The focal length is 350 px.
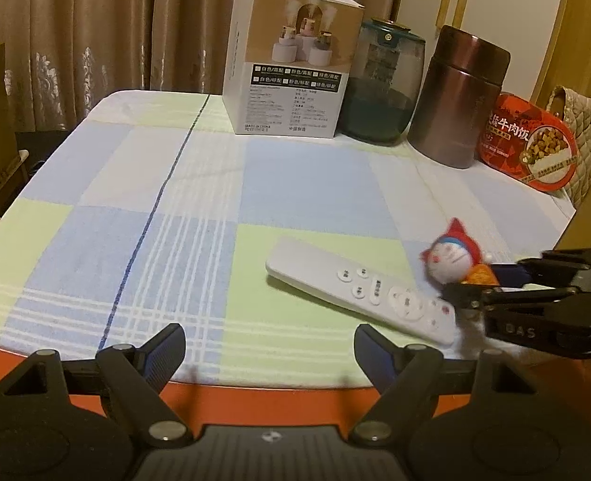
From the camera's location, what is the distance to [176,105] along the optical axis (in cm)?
45.3

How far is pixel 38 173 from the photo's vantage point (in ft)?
0.938

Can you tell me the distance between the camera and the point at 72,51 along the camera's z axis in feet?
3.386

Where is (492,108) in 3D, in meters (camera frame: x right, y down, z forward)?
(0.294, -0.193, 0.436)

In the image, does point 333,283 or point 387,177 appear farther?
point 387,177

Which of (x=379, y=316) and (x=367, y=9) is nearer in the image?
(x=379, y=316)

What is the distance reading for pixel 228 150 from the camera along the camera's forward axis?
37.8 cm

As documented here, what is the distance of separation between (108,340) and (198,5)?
4.032ft

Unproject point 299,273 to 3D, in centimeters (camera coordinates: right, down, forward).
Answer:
(0.3, 2.2, 23.5)

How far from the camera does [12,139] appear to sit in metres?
0.769

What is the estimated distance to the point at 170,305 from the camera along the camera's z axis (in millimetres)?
215

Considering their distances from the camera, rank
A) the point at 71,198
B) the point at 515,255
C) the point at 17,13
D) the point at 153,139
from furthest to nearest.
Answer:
the point at 17,13, the point at 153,139, the point at 515,255, the point at 71,198

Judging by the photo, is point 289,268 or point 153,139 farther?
point 153,139

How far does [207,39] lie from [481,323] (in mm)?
1242

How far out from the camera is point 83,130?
363 millimetres

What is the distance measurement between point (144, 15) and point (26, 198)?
1092 millimetres

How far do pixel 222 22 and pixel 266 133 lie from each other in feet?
3.206

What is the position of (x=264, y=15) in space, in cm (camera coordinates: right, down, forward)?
(-3.0, -24.0, 32.1)

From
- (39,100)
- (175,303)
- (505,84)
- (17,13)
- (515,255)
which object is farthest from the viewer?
(39,100)

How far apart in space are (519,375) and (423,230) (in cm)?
27.6

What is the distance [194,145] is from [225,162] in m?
0.048

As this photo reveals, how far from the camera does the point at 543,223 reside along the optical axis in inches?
16.26

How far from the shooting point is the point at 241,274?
0.815ft
